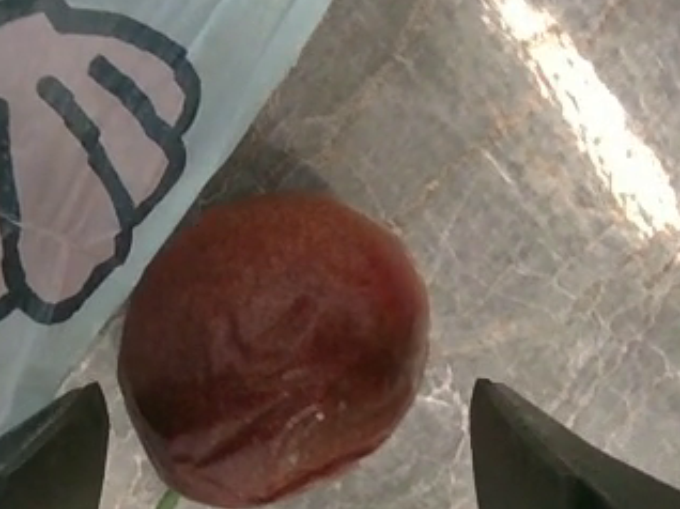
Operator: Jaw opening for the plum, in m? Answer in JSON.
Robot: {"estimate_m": 0.057}
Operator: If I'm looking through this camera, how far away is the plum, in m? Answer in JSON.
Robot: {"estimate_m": 0.135}
